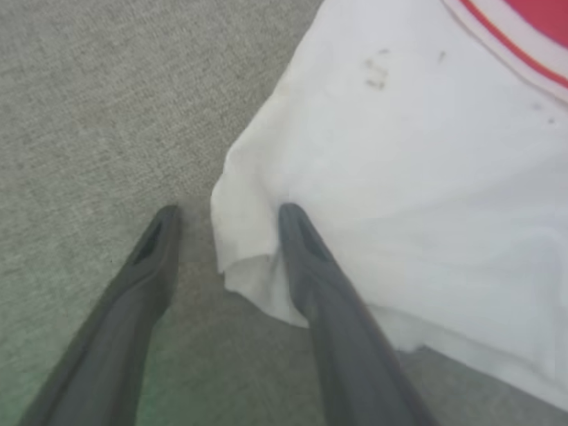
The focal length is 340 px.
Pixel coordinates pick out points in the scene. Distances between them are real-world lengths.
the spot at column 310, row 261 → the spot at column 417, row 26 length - 8.7 cm.
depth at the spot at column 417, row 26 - 11.2 cm.
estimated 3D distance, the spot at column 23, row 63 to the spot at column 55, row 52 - 1.1 cm.
